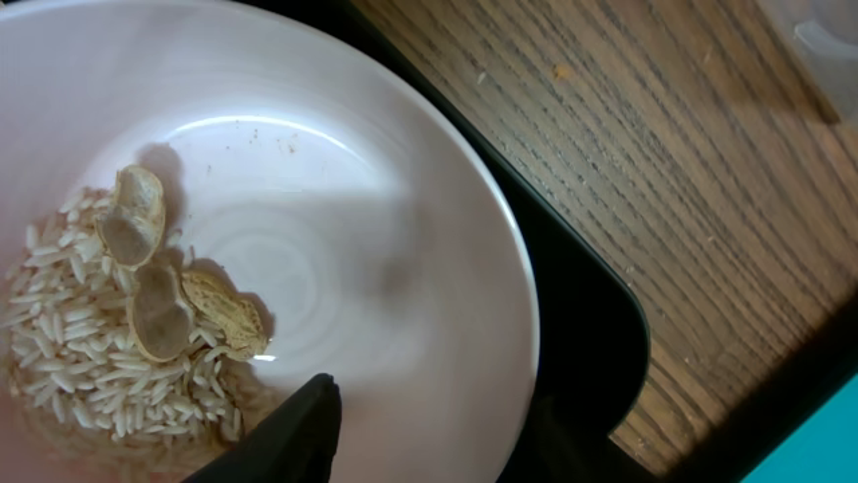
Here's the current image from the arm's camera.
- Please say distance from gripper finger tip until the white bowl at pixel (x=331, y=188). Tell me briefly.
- The separation between the fingertips and the white bowl at pixel (x=331, y=188) measures 0.054 metres.
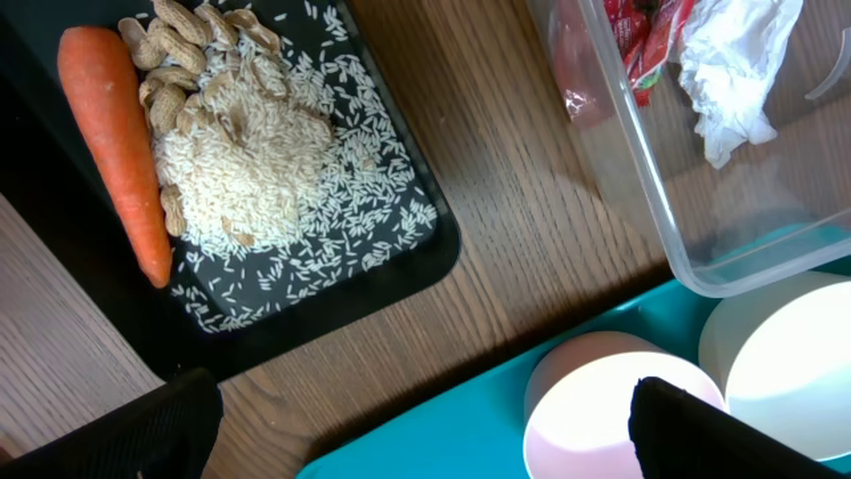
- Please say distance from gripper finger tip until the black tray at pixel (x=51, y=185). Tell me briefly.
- The separation between the fingertips and the black tray at pixel (x=51, y=185) measures 0.243 metres.
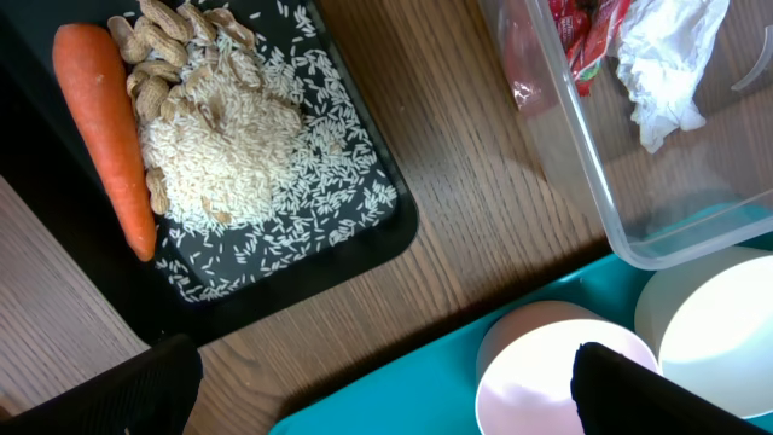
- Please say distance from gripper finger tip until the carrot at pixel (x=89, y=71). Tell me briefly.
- The separation between the fingertips and the carrot at pixel (x=89, y=71) measures 0.213 metres.
